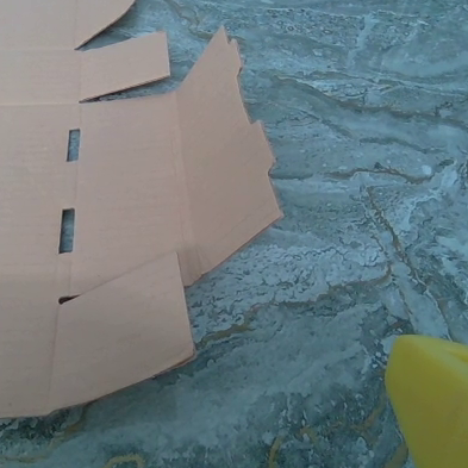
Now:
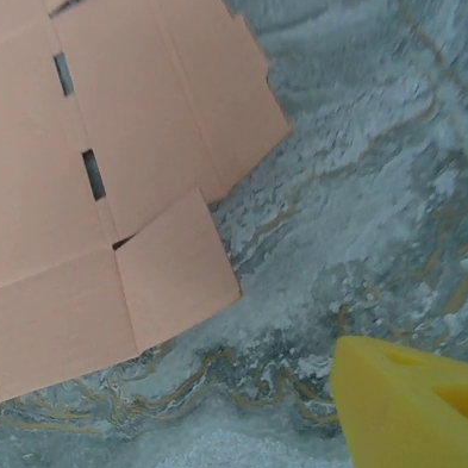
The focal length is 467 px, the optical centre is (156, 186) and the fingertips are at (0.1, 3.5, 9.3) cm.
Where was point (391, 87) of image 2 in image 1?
[354, 250]
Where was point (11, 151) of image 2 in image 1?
out of view
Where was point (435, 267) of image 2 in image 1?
[374, 424]
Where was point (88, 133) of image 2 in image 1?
[76, 195]
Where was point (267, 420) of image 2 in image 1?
out of view
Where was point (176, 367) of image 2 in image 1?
[75, 459]
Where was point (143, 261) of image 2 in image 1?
[90, 314]
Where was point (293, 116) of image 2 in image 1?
[266, 244]
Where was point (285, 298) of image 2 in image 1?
[218, 413]
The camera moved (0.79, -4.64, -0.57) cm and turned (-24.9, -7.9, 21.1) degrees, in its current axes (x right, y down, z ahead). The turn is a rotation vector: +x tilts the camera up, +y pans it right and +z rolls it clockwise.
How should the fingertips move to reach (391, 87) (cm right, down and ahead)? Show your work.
Same point in image 1: (354, 250)
Lens distortion: small
With the camera's turn undone = (354, 250) rotated by (24.9, 7.9, -21.1) degrees = (424, -60)
Disparity in y = -60 - 87 = -147 px
Pixels from centre = -60 - 186 = -246 px
Depth = (focal length · move down - pixels from centre · move ahead) / disparity = (467 · (-4.64) - (-246) · (-0.57)) / (-147) = (-2166.88 - 140.22) / (-147) = -2307.1 / (-147) = 15.7 cm
Right of the camera = (x - centre x) · depth / focal length = (391 - 156) · 15.7 / 467 = 7.9 cm
Down from the camera = (y - centre y) · depth / focal length = (87 - 186) · 15.7 / 467 = -3.3 cm
Offset = (right, down, depth) - fingertips = (7.9, -3.3, 15.7) - (0.1, 3.5, 9.3) = (7.8, -6.8, 6.4) cm
Would the fingertips close on that exact spot? no
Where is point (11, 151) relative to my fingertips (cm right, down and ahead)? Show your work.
Same point in image 1: out of view, so can't triangulate
Depth by eye ≈ 18.9 cm
Right of the camera = (x - centre x) · depth / focal length = (11 - 156) · 18.9 / 467 = -5.9 cm
Down from the camera = (y - centre y) · depth / focal length = (151 - 186) · 18.9 / 467 = -1.4 cm
Offset = (right, down, depth) - fingertips = (-5.9, -1.4, 18.9) - (0.1, 3.5, 9.3) = (-6.0, -4.9, 9.6) cm
Would the fingertips close on that exact spot? no
